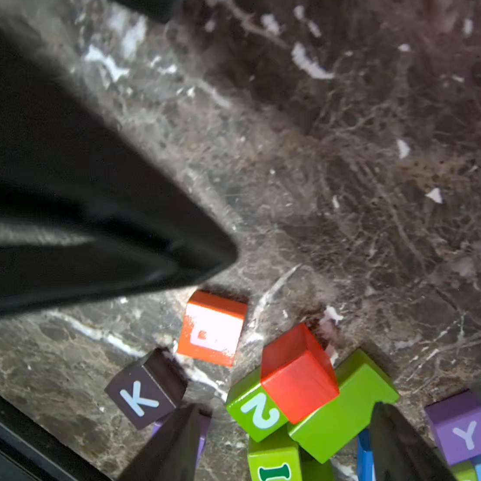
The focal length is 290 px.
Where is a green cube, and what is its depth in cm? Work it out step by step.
Pixel: (323, 432)
Edge pixels: (302, 448), (380, 370)
Apparent span = √((380 - 302)² + (448 - 370)²) = 110 px
True span ≈ 5.9 cm
Depth = focal length × true span / apparent span = 290 × 5.9 / 110 = 15.6 cm
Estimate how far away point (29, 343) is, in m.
0.164
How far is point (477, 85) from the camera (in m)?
0.138
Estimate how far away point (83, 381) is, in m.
0.170
